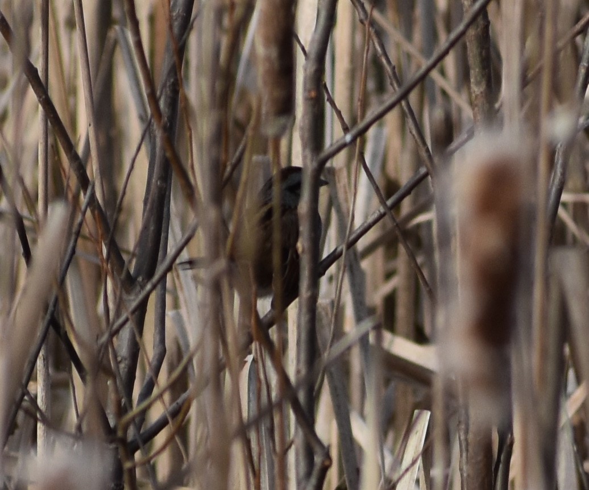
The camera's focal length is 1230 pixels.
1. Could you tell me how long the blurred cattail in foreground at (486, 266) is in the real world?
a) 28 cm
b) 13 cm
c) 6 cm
b)
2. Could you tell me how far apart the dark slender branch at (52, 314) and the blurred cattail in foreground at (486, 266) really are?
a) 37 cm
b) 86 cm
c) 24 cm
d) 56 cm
a)
